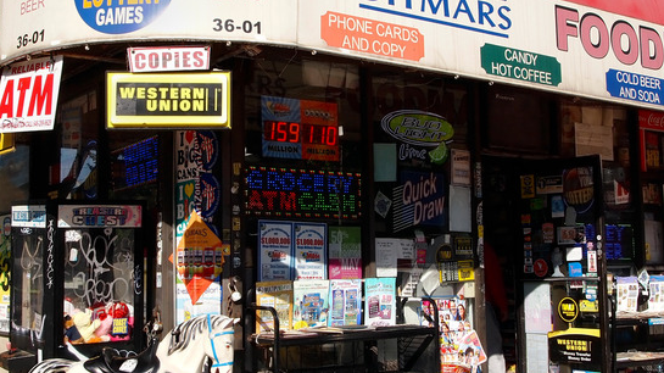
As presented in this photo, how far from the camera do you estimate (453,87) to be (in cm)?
859

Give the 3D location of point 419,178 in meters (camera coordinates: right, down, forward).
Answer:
(0.83, -0.08, 8.25)

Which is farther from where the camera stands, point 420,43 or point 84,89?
point 84,89

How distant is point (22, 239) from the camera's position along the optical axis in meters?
7.61

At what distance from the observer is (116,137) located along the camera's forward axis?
8.01 metres

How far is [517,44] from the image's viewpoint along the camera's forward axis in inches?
279

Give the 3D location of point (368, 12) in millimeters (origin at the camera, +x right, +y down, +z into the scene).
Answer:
(264, -1253, 6235)

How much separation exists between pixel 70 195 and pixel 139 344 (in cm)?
206

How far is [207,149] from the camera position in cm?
691

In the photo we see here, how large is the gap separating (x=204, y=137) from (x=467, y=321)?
10.7 feet

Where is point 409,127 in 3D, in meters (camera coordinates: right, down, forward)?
(0.73, -0.56, 8.18)

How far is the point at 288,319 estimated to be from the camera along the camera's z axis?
712cm

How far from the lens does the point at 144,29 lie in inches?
226

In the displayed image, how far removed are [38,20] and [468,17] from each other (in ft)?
10.6

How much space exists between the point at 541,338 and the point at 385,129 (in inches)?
111

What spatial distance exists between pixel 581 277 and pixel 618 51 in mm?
2256

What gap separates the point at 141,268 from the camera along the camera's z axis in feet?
24.5

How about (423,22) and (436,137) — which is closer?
(423,22)

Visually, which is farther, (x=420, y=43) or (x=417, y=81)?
(x=417, y=81)

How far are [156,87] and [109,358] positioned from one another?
2.00m

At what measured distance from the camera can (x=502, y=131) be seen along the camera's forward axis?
886 centimetres
